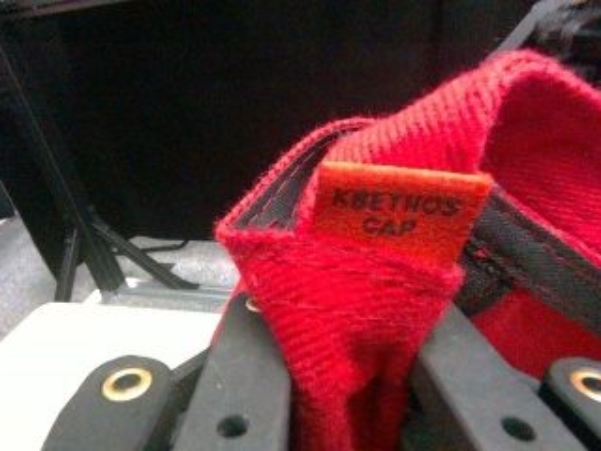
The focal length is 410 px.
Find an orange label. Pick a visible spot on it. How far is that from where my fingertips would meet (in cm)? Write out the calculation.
Where the fingertips would meet: at (314, 253), depth ~ 11.4 cm
Orange label: at (404, 211), depth ~ 6.3 cm
Forward = object depth - fingertip depth = 6.3 - 11.4 = -5.1 cm
Right of the fingertips ~ 1.0 cm
Down from the fingertips ~ -1.0 cm
Distance = sqrt(forward**2 + right**2 + down**2) = sqrt((-5.1)**2 + 1.0**2 + (-1.0)**2) = 5.3 cm
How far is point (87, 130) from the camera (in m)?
1.355
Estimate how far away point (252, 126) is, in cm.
122.7
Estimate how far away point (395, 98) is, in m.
1.085
